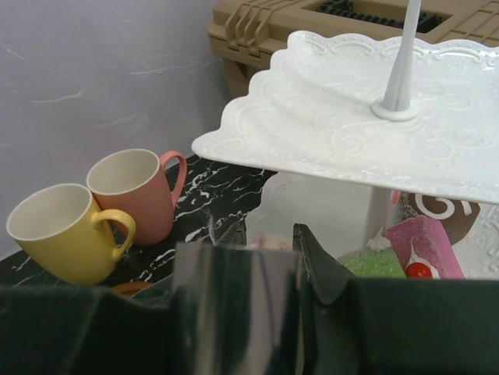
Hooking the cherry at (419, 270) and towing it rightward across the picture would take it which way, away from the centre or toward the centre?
Away from the centre.
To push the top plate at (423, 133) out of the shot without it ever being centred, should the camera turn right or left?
Left.
